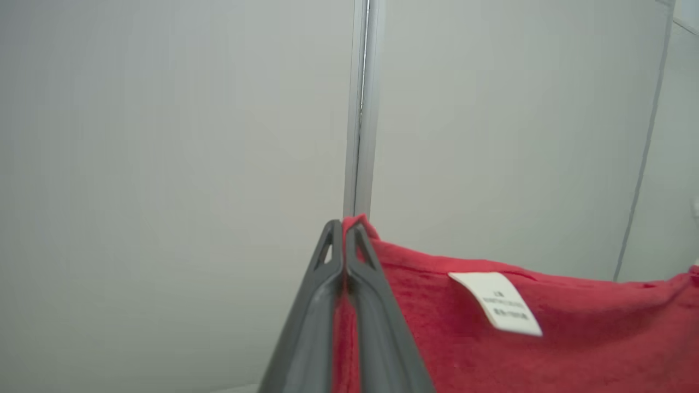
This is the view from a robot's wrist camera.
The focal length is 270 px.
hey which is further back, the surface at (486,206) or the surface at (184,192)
the surface at (486,206)

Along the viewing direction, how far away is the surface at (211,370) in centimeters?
62.3 cm

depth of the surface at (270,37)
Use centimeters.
56.3 cm

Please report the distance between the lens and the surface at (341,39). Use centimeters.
60.5 cm

